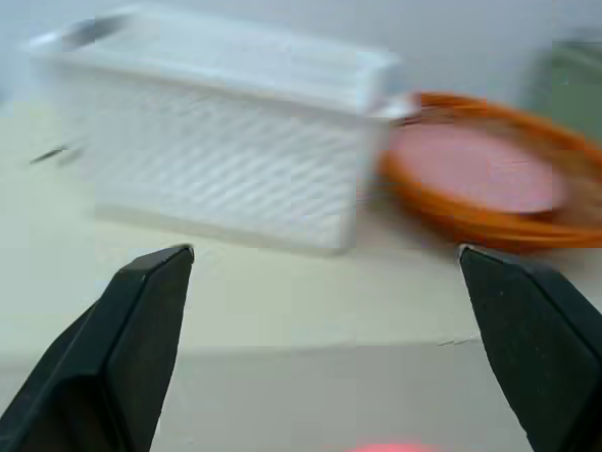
In this picture, how far from the camera is the surface at x=268, y=232 in m? Answer: 0.336
How far back from the lens is the surface at x=247, y=255 in m? Answer: 0.346
Which is farther out, the surface at x=132, y=449 or the surface at x=97, y=32? Answer: surface at x=97, y=32
